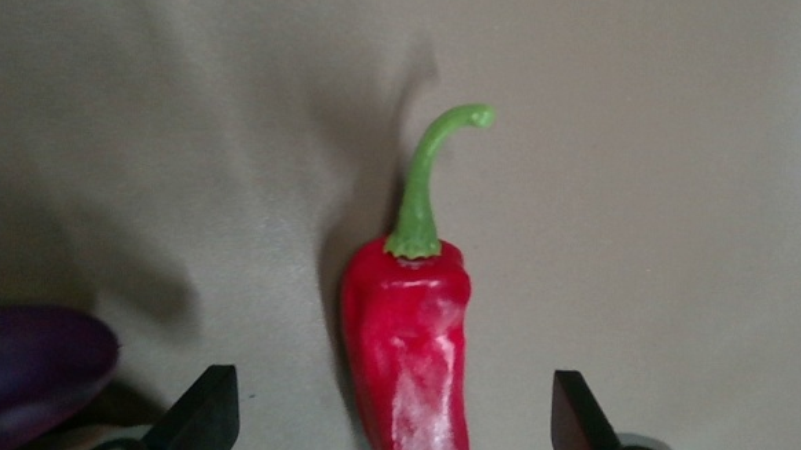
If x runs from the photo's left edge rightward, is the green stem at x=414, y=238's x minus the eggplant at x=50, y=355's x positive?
yes
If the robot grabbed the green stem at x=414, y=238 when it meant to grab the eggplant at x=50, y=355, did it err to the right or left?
right
